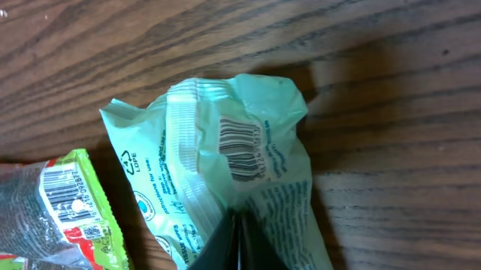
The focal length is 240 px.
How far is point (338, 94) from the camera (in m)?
0.093
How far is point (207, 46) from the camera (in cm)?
10.4
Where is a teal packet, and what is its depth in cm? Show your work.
Location: (211, 153)
Endpoints: (135, 193), (309, 166)
Apparent span = sqrt((309 - 135)^2 + (193 - 166)^2) = 176 px
True span: about 7.2 cm
Depth = focal length * true span / apparent span = 240 * 7.2 / 176 = 9.8 cm
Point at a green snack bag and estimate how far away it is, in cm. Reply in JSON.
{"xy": [61, 229], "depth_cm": 13.4}
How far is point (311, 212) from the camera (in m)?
0.102
